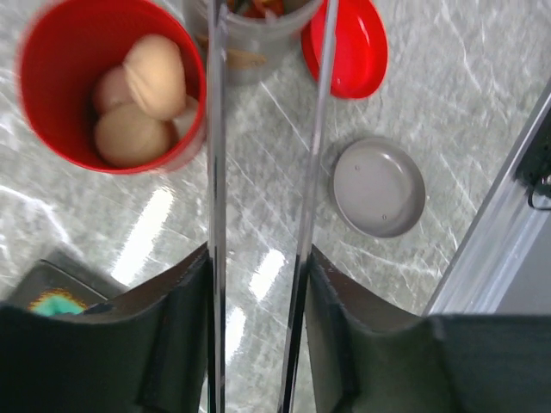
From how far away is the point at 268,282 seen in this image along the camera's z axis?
384 mm

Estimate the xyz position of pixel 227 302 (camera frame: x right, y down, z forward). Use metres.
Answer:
(-0.052, 0.105, 0.378)

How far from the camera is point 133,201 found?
348 mm

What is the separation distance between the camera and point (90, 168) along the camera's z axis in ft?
0.647

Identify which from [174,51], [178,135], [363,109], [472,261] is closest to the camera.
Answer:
[174,51]

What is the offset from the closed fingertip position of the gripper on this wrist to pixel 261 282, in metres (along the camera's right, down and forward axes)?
(-0.009, 0.066, 0.233)

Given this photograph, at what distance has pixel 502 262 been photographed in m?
0.441

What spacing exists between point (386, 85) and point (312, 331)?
1.149 feet

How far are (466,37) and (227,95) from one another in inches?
11.64

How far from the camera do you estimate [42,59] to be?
8.02 inches

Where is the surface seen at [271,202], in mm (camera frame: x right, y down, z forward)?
(-3, -7, 375)

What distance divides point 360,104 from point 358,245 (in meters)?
0.164

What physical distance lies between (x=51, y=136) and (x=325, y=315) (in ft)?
0.662

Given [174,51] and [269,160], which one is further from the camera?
[269,160]

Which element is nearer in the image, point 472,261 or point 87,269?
point 87,269

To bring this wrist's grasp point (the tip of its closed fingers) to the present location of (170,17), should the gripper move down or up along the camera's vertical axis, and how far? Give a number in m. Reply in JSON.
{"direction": "up", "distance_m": 0.130}

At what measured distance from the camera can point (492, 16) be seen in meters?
0.404

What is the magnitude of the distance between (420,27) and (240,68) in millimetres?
240

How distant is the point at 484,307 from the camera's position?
44.3 cm

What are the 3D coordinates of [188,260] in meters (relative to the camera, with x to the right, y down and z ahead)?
(-0.030, 0.018, 0.117)

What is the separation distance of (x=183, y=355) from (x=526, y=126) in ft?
1.658

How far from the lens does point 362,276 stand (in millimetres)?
406

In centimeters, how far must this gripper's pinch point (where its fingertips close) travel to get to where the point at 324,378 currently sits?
7.1

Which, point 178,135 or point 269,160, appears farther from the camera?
point 269,160

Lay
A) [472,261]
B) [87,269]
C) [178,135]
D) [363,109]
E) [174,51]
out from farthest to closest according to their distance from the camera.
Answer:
[472,261] → [363,109] → [87,269] → [178,135] → [174,51]

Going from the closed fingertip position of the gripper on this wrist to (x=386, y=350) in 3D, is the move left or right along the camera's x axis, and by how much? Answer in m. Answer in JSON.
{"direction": "right", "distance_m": 0.022}

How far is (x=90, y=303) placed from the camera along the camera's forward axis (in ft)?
1.090
